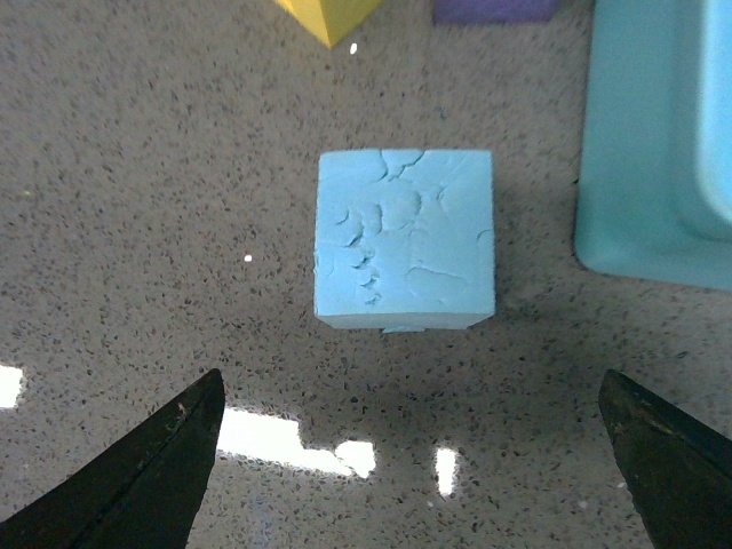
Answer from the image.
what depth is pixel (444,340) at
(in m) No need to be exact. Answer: 0.20m
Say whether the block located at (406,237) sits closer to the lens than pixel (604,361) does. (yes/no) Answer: yes
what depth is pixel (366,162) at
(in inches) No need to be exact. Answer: 6in
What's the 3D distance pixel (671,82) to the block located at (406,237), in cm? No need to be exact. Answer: 9cm
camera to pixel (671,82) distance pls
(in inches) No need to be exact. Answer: 5in
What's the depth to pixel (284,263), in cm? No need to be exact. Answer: 21cm
